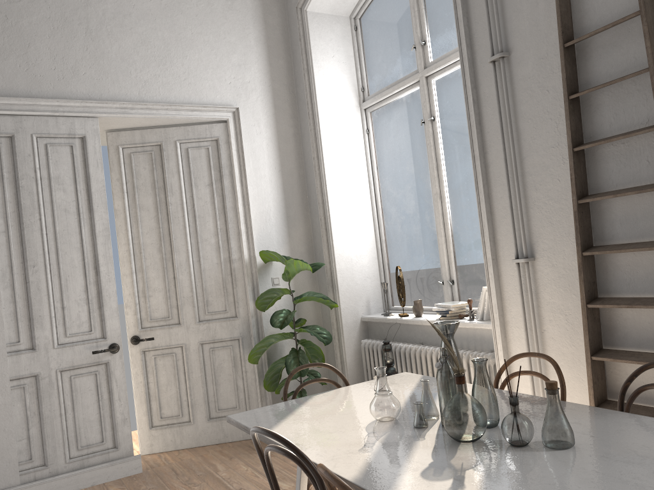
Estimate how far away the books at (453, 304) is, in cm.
426.4
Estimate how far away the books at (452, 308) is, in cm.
427.0
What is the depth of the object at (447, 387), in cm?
223.0
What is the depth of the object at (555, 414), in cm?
188.0
